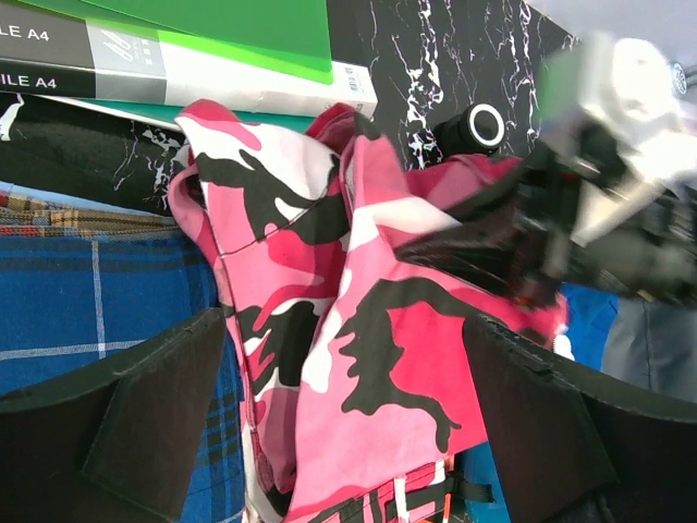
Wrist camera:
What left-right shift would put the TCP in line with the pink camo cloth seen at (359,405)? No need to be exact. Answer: 8 mm right
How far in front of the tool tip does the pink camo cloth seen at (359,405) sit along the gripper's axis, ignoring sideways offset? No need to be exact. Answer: 29 mm
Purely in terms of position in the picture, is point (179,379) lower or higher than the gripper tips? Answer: lower
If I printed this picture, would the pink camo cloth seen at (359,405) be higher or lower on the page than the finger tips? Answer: lower
